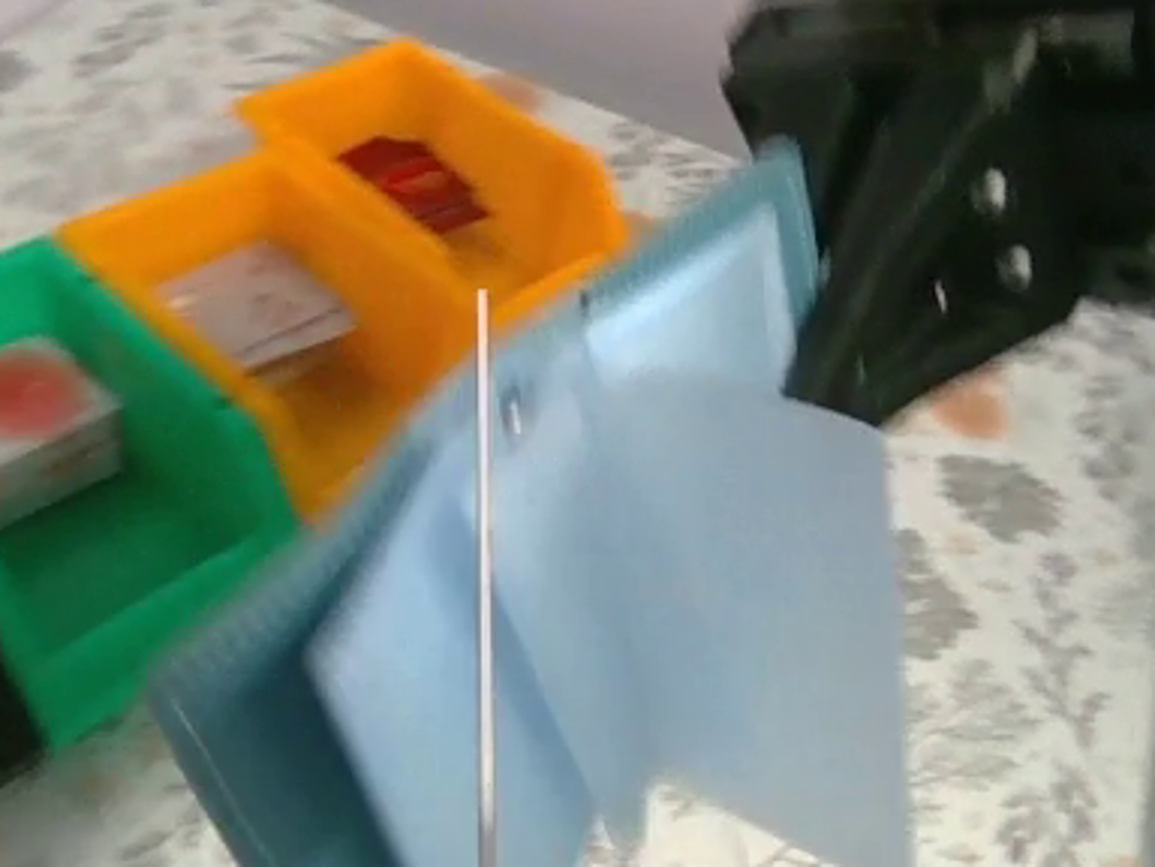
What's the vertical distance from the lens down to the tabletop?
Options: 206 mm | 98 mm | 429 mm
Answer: 429 mm
